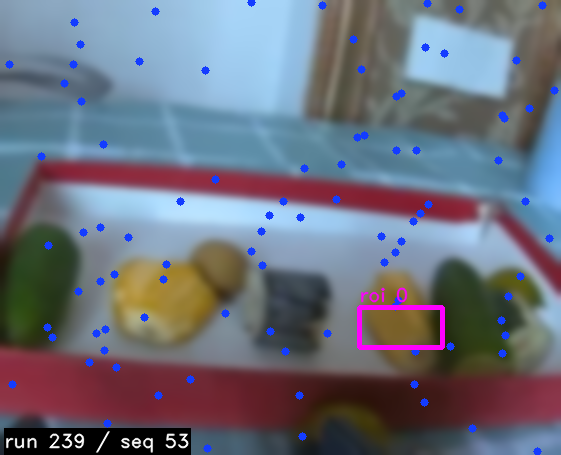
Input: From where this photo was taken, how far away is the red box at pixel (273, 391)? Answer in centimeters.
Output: 21.1 centimeters
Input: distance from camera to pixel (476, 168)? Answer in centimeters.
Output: 63.3 centimeters
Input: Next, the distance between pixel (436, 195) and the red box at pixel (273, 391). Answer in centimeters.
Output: 24.6 centimeters
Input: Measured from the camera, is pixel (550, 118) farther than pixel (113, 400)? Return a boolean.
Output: true
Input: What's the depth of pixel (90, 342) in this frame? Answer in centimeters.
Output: 24.6 centimeters
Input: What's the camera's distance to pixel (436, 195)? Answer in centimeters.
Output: 41.4 centimeters
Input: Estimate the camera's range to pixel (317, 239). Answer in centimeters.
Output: 38.2 centimeters
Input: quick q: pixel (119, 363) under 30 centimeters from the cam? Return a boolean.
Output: true
